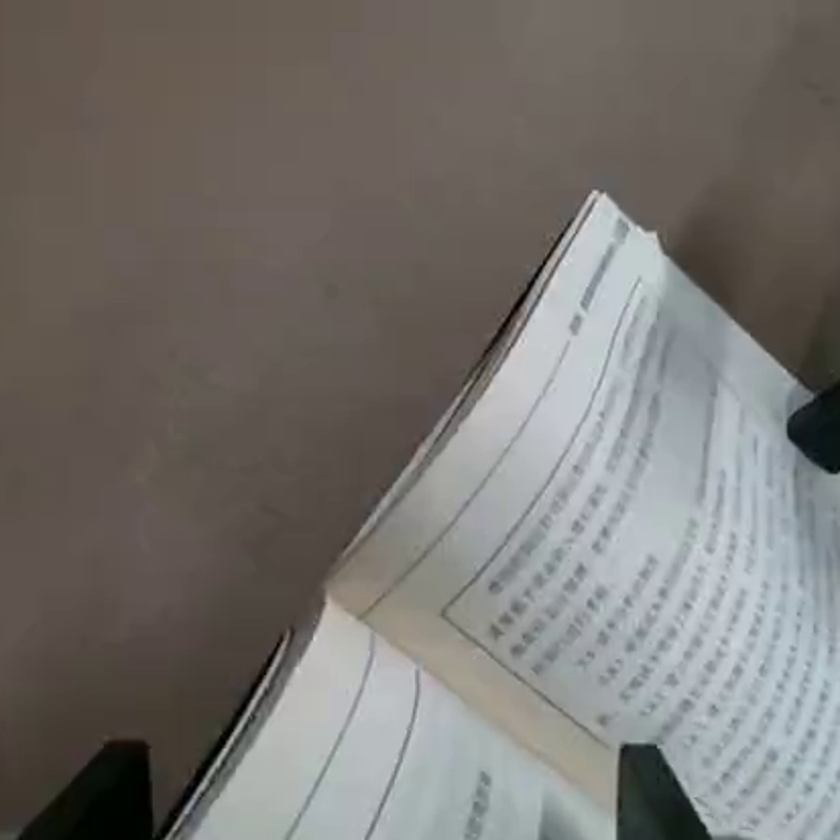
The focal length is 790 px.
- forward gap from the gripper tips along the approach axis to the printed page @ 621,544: 3.2 cm
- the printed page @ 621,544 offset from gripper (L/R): 5.1 cm to the right
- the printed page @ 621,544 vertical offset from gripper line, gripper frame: 3.7 cm up
